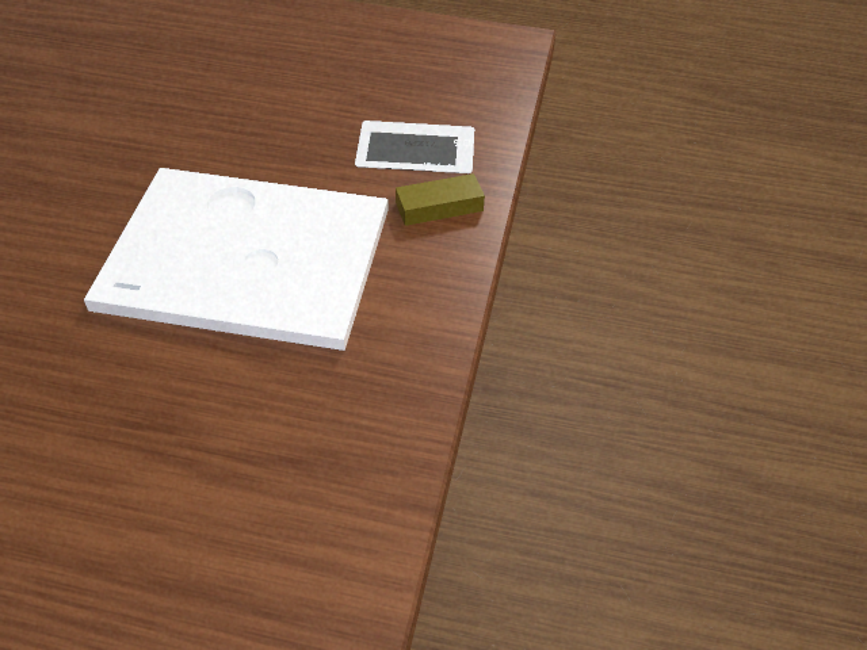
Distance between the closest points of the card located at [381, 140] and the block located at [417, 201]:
1.7 centimetres
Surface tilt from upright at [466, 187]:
90°
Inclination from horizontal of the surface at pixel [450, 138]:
0°
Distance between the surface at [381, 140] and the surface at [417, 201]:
8.8 centimetres
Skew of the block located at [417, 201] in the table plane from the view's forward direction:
72°
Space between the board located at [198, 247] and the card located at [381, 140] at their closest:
4.1 centimetres
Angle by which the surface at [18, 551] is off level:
0°
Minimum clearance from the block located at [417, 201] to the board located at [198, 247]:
0.7 centimetres
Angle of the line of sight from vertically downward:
40°
